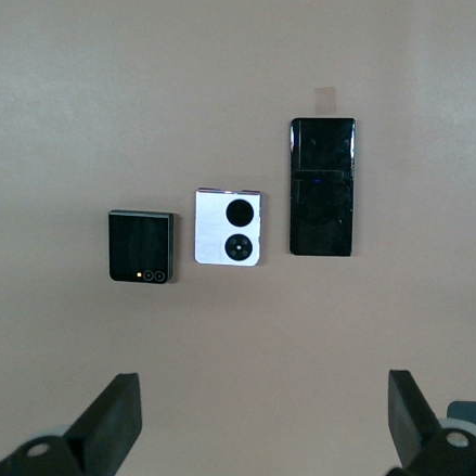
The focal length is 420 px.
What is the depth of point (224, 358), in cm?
51.8
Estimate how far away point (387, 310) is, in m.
0.503
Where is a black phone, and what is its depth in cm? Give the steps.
Pixel: (322, 142)
Endpoints: (321, 255), (323, 118)
Apparent span = sqrt((323 - 321)^2 + (255 - 118)^2) = 137 px
Physical span ≈ 15.6 cm
Depth = focal length * physical span / apparent span = 420 * 15.6 / 137 = 47.8 cm
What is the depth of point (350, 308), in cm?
50.5
